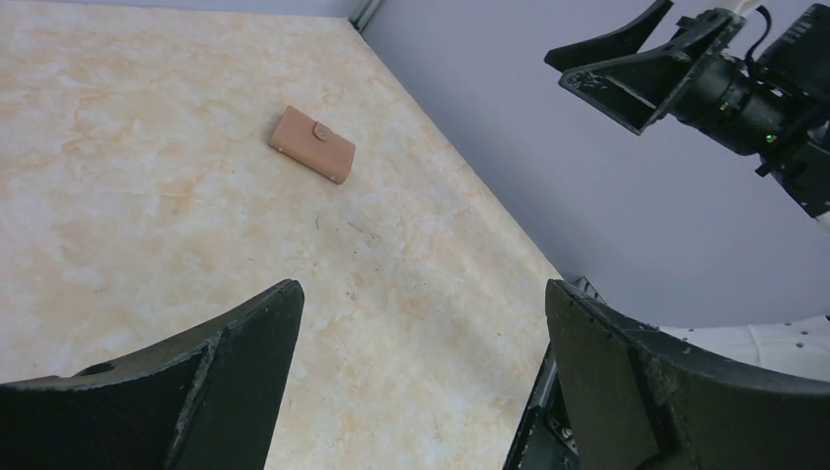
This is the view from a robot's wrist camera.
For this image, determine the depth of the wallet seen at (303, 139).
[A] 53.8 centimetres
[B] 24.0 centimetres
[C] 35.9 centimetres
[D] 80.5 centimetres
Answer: A
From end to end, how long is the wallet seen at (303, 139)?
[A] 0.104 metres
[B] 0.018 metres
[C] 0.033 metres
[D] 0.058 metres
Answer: A
